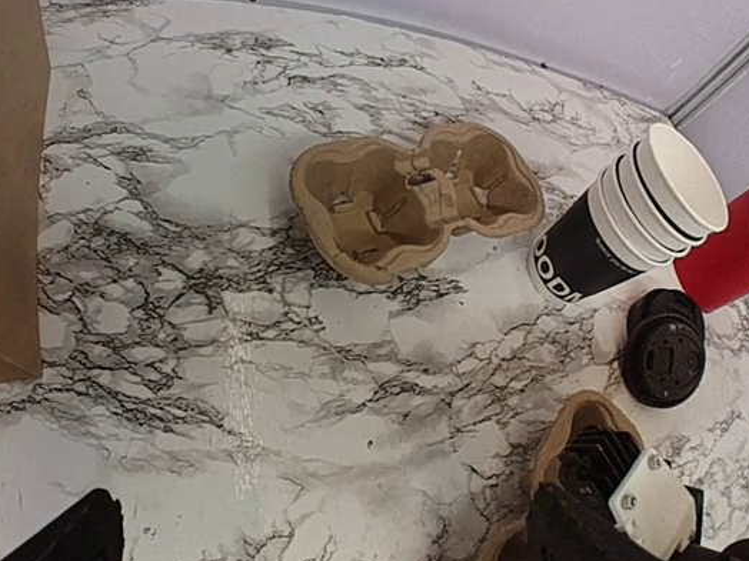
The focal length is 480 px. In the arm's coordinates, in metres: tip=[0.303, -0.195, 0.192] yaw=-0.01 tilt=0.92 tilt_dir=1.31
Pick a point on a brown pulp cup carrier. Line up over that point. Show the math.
Brown pulp cup carrier: pixel (382, 206)
Going straight down, the gripper lands at: (228, 499)
Offset right in the image ≈ 0.103 m
Offset up in the image ≈ 0.206 m
Image right, in the arm's axes = (cos(yaw), sin(yaw)) = (cos(-0.01), sin(-0.01)) = (1.000, -0.010)
Image up, in the arm's axes = (-sin(yaw), cos(yaw)) = (0.010, 1.000)
Move = offset right * image right + offset up * image up = 0.103 * (1.000, -0.010) + 0.206 * (0.010, 1.000) = (0.105, 0.205) m
Target = tip + move = (0.303, -0.195) + (0.105, 0.205) = (0.408, 0.010) m
Length of the move = sqrt(0.105^2 + 0.205^2) = 0.230 m
Lined up to begin with (within 0.02 m)? 0.230 >= 0.02, so no
